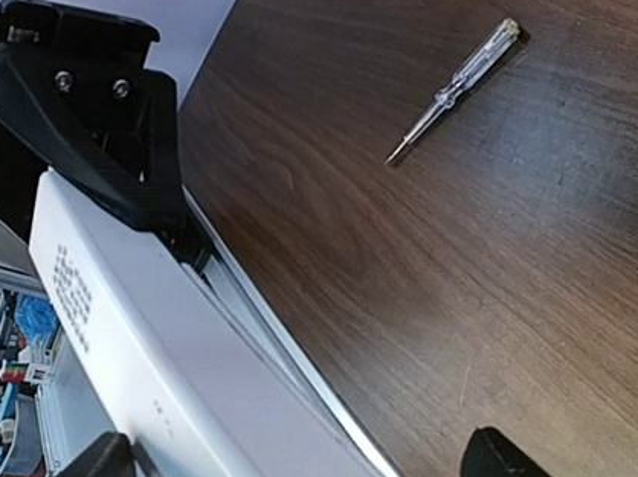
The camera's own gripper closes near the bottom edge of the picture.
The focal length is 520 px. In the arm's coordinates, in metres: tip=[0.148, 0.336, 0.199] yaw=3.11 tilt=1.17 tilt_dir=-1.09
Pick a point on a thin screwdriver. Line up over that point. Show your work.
Thin screwdriver: pixel (502, 37)
Going straight down, the gripper lands at: (299, 462)
Error right in the picture ≈ 0.004 m
Error up in the picture ≈ 0.230 m
Picture right, in the arm's axes = (cos(yaw), sin(yaw)) = (cos(3.11), sin(3.11)) = (-1.000, 0.032)
Picture up, in the arm's axes = (-sin(yaw), cos(yaw)) = (-0.032, -1.000)
Move = error right * picture right + error up * picture up = 0.004 * (-1.000, 0.032) + 0.230 * (-0.032, -1.000) = (-0.011, -0.230) m
New position = tip + move = (0.148, 0.336) + (-0.011, -0.230) = (0.137, 0.106) m
Length of the move = sqrt((-0.011)^2 + (-0.230)^2) = 0.230 m
Lined up to begin with (within 0.02 m)? 0.230 >= 0.02, so no
